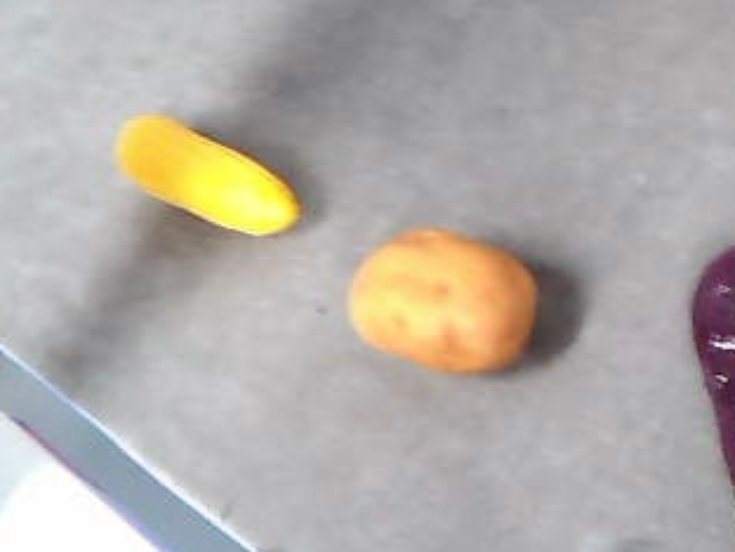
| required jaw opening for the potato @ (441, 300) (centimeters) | 5.9 |
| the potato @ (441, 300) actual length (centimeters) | 8.4 |
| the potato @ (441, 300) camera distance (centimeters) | 45.7 |
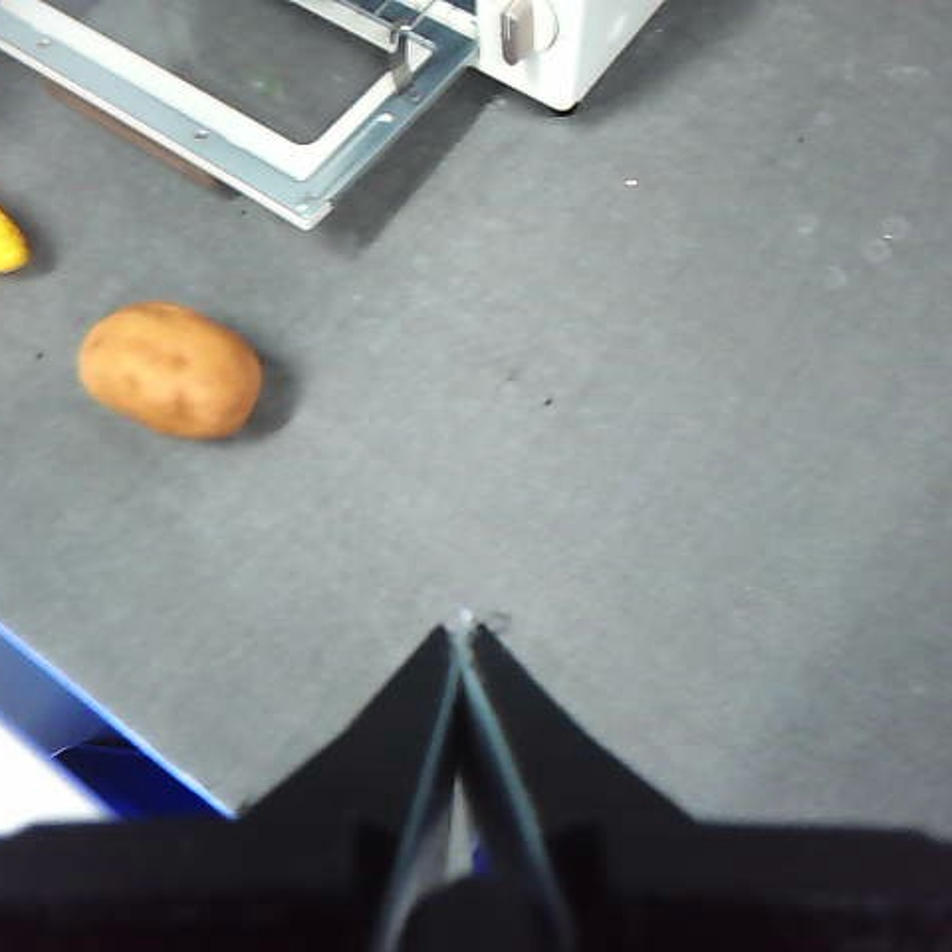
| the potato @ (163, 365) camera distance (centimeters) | 42.7 |
